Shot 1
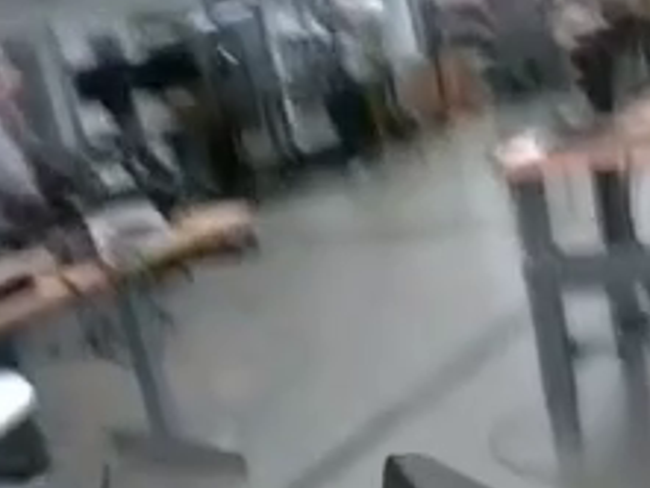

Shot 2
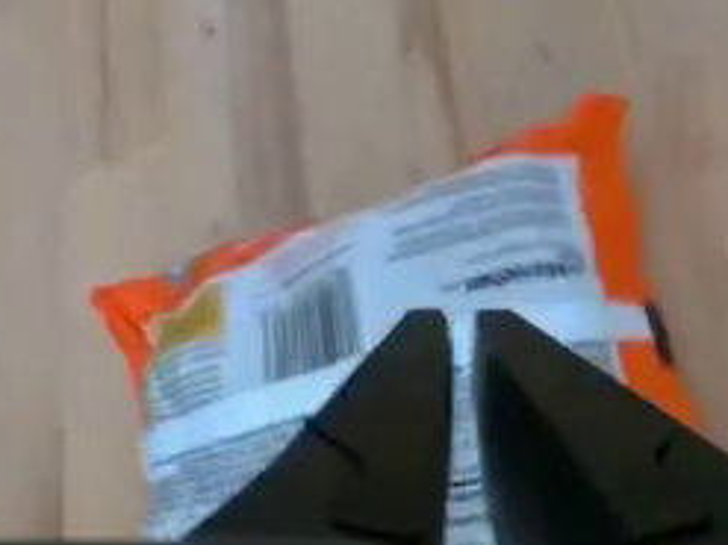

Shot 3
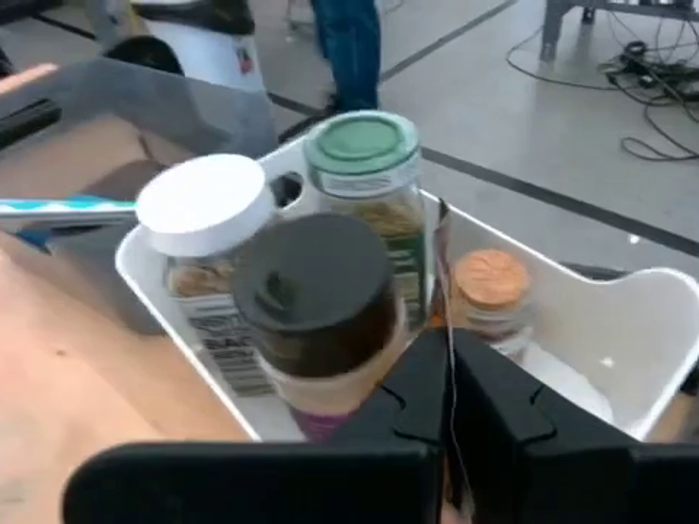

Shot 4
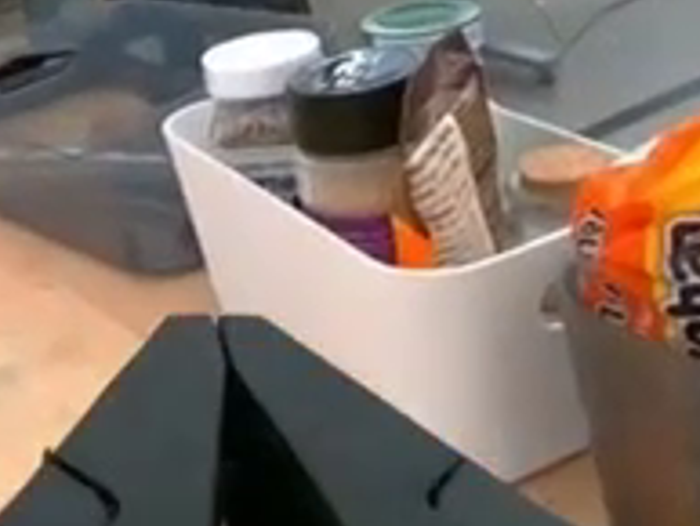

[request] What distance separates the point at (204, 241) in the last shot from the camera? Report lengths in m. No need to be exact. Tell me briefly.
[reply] About 0.5 m from the camera.
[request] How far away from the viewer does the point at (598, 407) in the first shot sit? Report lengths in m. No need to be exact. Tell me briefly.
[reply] 3.0 m, roughly.
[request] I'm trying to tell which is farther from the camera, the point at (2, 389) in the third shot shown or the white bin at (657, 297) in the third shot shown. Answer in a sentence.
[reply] The more distant is the point at (2, 389) in the third shot shown.
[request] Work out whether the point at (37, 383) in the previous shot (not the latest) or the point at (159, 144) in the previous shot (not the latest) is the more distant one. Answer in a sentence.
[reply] The more distant is the point at (159, 144) in the previous shot (not the latest).
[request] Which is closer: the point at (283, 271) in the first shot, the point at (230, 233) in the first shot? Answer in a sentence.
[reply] The point at (230, 233) in the first shot is closer to the camera.
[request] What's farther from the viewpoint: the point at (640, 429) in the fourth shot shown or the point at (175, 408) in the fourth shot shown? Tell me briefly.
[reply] Probably the point at (640, 429) in the fourth shot shown.
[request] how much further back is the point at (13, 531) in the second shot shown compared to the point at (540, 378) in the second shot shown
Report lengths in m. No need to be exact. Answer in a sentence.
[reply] It's 0.2 m deeper.
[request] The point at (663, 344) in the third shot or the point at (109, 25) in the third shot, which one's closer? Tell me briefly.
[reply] The point at (663, 344) in the third shot, I think.
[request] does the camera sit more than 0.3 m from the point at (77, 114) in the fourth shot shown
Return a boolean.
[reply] True
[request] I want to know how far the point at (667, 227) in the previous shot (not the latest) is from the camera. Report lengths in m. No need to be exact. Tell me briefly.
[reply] About 1.4 m from the camera.
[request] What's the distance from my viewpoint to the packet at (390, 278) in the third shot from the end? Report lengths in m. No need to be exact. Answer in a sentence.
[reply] I'd estimate 0.2 m.
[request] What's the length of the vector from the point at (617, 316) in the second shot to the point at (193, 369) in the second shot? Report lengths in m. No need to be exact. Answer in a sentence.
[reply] They're about 0.1 m apart.
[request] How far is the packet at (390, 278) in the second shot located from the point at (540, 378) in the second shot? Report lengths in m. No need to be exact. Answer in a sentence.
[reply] That's roughly 0.1 m.
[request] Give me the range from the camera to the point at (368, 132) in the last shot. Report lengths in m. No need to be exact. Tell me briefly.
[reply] 0.4 m, roughly.
